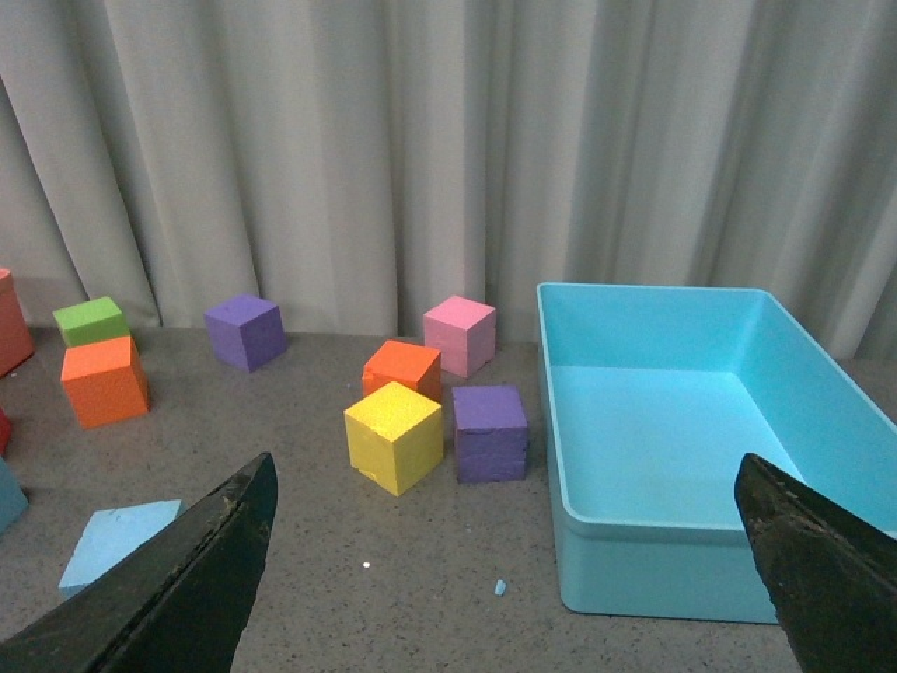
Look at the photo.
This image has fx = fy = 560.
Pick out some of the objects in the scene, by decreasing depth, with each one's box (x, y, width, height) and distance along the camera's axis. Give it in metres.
orange cube: [0, 269, 34, 107], 0.647 m
green cube: [53, 297, 77, 51], 0.626 m
purple cube: [205, 294, 81, 78], 0.614 m
gray curtain: [0, 0, 897, 358], 0.612 m
pink cube: [423, 296, 73, 81], 0.603 m
light blue plastic bin: [538, 283, 359, 340], 0.581 m
orange cube: [62, 336, 88, 93], 0.538 m
orange cube: [362, 339, 79, 63], 0.529 m
purple cube: [453, 384, 75, 98], 0.454 m
light blue cube: [0, 458, 28, 75], 0.449 m
yellow cube: [345, 381, 98, 115], 0.443 m
light blue cube: [59, 501, 126, 99], 0.365 m

